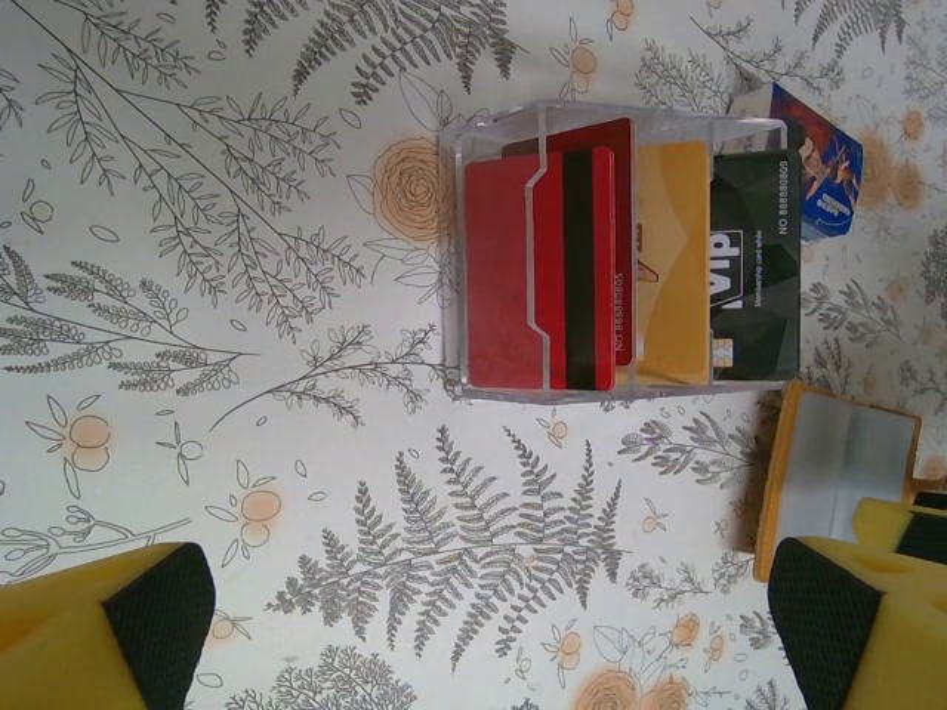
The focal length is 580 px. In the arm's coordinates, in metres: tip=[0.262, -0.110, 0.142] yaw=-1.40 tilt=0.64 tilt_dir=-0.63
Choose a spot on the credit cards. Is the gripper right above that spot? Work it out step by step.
Credit cards: at (592, 266)
Where the gripper would land: (320, 446)
Gap right in the image ≈ 0.086 m
Gap up in the image ≈ 0.062 m
Image right, in the arm's axes = (cos(yaw), sin(yaw)) = (cos(-1.40), sin(-1.40)) = (0.170, -0.985)
Image up, in the arm's axes = (-sin(yaw), cos(yaw)) = (0.985, 0.170)
Move = gap right · image right + gap up · image up = 0.086 · (0.170, -0.985) + 0.062 · (0.985, 0.170) = (0.076, -0.074) m
Goal = tip + move = (0.262, -0.110) + (0.076, -0.074) = (0.338, -0.184) m
Length of the move = √(0.076² + (-0.074)²) = 0.106 m
Lined up (within 0.02 m)? 0.106 ≥ 0.02, so no
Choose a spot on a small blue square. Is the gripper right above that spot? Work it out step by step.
Small blue square: at (819, 181)
Where the gripper would land: (320, 446)
Gap right in the image ≈ 0.237 m
Gap up in the image ≈ 0.113 m
Image right, in the arm's axes = (cos(yaw), sin(yaw)) = (cos(-1.40), sin(-1.40)) = (0.170, -0.985)
Image up, in the arm's axes = (-sin(yaw), cos(yaw)) = (0.985, 0.170)
Move = gap right · image right + gap up · image up = 0.237 · (0.170, -0.985) + 0.113 · (0.985, 0.170) = (0.152, -0.214) m
Goal = tip + move = (0.262, -0.110) + (0.152, -0.214) = (0.414, -0.324) m
Length of the move = √(0.152² + (-0.214)²) = 0.262 m
Lined up (within 0.02 m)? 0.262 ≥ 0.02, so no
